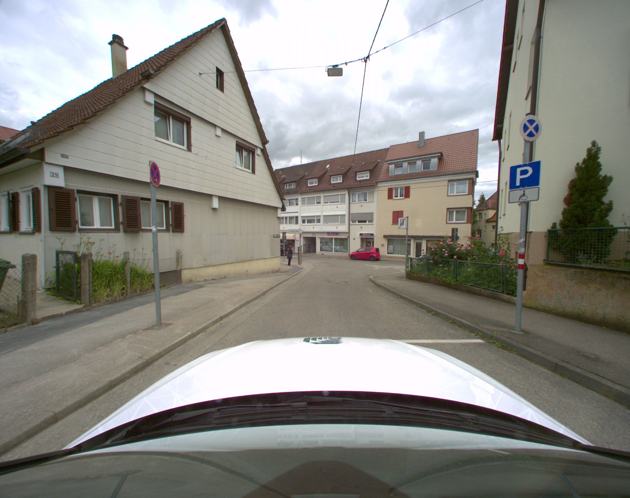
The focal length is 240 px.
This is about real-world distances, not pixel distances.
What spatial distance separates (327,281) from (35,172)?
9982 millimetres

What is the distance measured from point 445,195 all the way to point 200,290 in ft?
84.3

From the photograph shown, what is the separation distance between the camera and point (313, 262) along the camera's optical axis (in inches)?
1007

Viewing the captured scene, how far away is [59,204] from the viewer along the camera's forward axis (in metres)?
5.79

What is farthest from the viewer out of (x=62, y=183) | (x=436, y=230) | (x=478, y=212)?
(x=478, y=212)

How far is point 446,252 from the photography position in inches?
356

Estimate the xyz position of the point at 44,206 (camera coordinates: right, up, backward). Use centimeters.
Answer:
(-655, 97, -562)

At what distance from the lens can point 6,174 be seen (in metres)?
6.72

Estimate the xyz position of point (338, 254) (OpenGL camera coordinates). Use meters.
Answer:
(2.69, -0.91, -33.07)

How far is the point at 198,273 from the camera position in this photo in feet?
30.0

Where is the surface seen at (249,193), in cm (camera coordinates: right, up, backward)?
(-336, 257, -1141)

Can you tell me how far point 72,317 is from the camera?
14.8 feet

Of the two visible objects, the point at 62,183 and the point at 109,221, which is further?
the point at 109,221

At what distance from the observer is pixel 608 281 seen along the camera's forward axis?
4042mm

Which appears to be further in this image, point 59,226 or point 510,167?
point 59,226

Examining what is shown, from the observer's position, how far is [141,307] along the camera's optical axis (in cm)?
543

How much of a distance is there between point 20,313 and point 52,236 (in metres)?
2.58

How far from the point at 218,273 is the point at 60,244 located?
4890 mm

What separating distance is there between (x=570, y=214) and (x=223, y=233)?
10689 mm

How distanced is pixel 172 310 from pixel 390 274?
523 inches

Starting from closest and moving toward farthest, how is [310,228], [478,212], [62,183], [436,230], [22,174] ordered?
[62,183] → [22,174] → [436,230] → [310,228] → [478,212]

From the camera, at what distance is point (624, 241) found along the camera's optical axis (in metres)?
4.56

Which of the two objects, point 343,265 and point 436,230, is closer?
point 343,265
